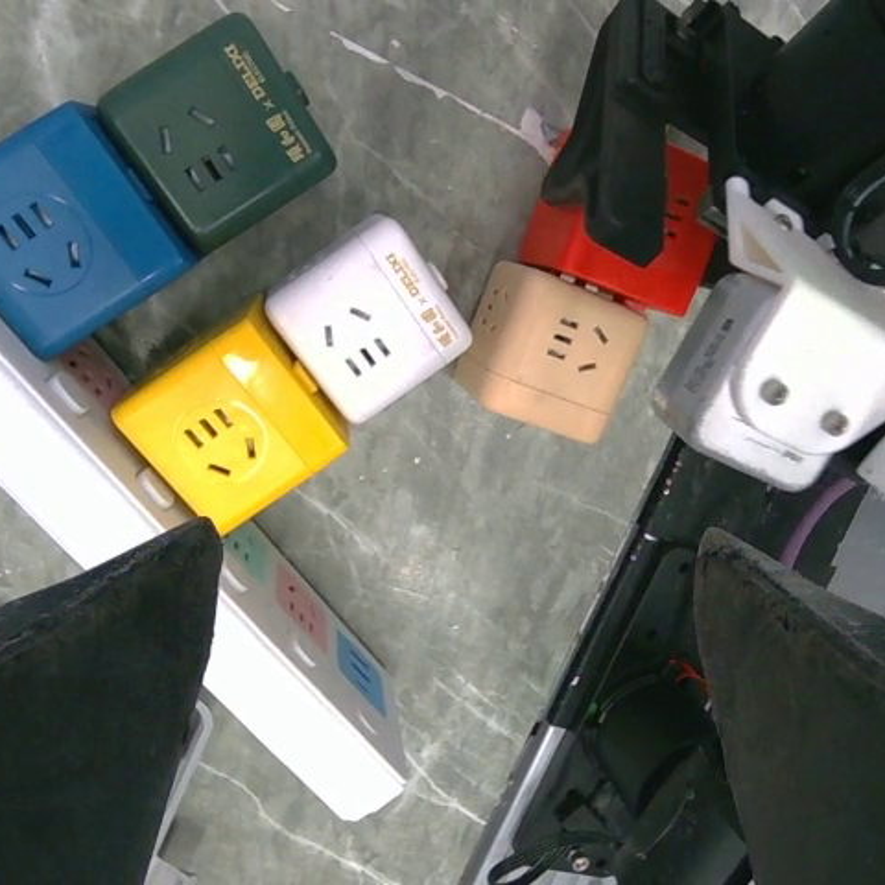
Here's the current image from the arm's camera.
> When passing the tan cube plug over to the green cube socket, does the object travel leftward in the photo?
yes
> Suppose the tan cube plug stays put and the green cube socket gets nudged away from it. Seen from the camera, does the green cube socket slide right or left?
left
